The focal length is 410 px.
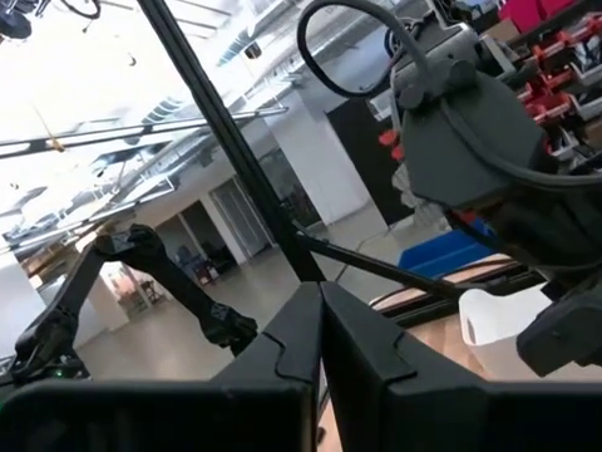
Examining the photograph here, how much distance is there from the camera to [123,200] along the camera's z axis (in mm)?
5087

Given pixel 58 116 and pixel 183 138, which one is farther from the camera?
pixel 183 138

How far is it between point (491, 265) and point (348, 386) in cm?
76.8

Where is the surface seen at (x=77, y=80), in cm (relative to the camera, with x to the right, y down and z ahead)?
(-197.0, -127.5, 342.4)

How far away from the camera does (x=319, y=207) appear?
17.553ft

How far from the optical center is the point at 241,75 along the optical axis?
4.49m

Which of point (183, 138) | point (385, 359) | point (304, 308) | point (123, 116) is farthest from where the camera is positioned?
point (183, 138)

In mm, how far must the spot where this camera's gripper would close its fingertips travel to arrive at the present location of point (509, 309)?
490

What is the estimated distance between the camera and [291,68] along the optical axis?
16.040ft

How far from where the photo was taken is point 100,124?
13.181ft

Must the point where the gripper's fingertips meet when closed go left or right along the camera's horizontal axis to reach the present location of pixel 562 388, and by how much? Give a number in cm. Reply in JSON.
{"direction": "right", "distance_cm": 1.9}

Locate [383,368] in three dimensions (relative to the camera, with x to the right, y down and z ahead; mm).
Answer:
(12, 22, 62)

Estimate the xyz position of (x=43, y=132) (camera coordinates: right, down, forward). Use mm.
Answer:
(-2412, -875, 3619)

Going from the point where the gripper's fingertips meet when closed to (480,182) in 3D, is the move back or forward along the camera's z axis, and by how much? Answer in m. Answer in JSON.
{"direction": "forward", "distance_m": 0.091}

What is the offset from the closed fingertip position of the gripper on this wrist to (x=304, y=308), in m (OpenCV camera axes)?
(-0.003, -0.001, -0.023)

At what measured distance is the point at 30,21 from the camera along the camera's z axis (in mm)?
2485

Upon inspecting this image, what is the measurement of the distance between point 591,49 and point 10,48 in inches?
139.72

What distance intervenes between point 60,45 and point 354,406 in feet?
12.60

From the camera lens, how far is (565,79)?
185.2 centimetres

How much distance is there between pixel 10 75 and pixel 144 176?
2277mm

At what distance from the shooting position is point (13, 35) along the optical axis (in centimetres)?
247.1

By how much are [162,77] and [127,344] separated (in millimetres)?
3204

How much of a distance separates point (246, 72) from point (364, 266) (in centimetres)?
424.3

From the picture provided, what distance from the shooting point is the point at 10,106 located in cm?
317.6

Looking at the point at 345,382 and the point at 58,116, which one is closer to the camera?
the point at 345,382

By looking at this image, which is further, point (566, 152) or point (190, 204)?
point (190, 204)

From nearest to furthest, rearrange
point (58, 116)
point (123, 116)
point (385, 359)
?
point (385, 359), point (58, 116), point (123, 116)
